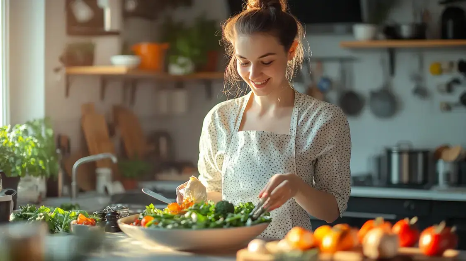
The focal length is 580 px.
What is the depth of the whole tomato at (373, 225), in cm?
129.0
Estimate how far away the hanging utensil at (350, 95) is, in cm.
381.6
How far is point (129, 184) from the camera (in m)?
3.584
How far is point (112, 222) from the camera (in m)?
1.669
